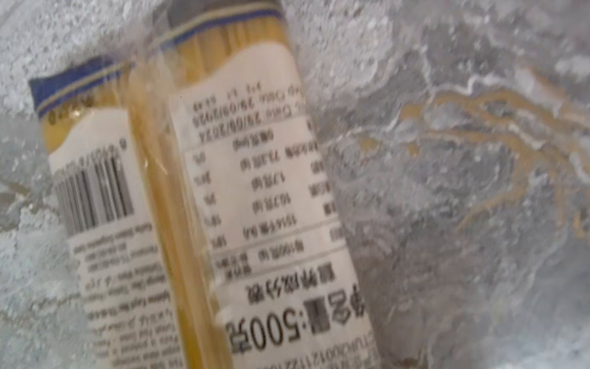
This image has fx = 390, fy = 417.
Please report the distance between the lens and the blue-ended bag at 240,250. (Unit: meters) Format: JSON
{"result_m": 0.100}
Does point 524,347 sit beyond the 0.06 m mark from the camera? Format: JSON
{"result": true}
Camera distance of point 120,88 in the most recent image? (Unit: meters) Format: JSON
{"result_m": 0.108}
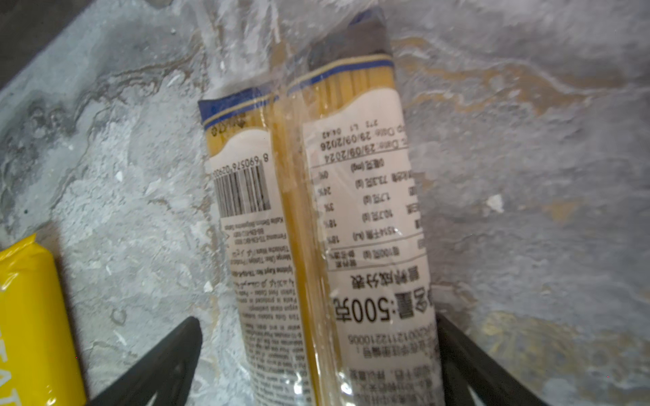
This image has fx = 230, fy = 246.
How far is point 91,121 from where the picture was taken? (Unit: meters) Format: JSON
{"result_m": 0.144}
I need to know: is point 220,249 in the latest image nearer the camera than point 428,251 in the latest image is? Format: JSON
{"result": false}
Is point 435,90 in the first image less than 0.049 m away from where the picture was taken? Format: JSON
{"result": false}
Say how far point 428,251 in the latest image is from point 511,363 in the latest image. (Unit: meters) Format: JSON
{"result_m": 0.051}
